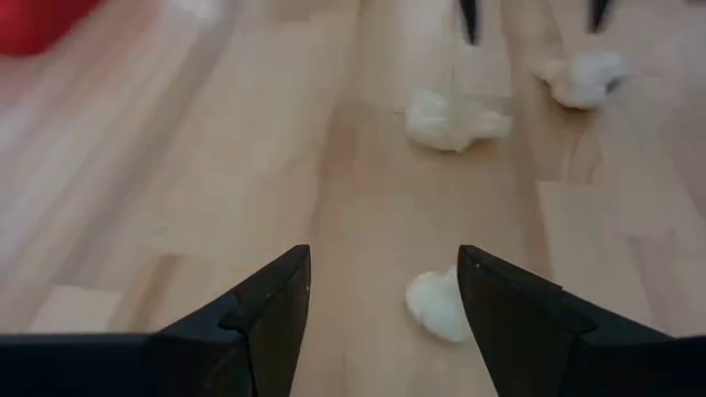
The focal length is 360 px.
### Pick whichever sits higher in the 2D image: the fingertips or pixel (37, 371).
The fingertips are higher in the 2D image.

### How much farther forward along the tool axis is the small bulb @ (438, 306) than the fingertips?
The fingertips would come level with the small bulb @ (438, 306) after a forward move of 6.5 cm.

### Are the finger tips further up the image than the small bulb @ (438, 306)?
Yes.

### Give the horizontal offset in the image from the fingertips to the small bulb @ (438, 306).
Lining my fingers up with the small bulb @ (438, 306) takes a sideways move of 3.4 cm right.

